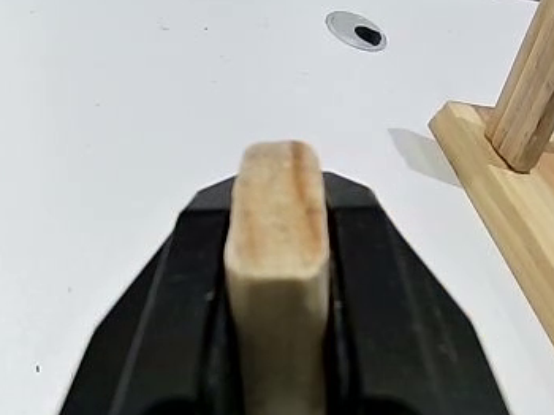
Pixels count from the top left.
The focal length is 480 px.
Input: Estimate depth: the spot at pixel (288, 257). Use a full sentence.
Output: The range from the camera to the spot at pixel (288, 257) is 6.5cm.
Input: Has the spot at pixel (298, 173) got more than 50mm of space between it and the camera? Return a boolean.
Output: True
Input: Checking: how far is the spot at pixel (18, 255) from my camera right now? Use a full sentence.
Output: The spot at pixel (18, 255) is at a depth of 20.9cm.
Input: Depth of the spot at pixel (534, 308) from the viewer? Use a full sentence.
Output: From where the picture was taken, the spot at pixel (534, 308) is about 26.5cm away.
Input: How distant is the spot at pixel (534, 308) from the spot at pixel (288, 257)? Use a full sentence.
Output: The spot at pixel (534, 308) lies at a distance from the spot at pixel (288, 257) of about 25.2cm.
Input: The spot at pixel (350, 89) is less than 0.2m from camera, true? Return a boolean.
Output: False
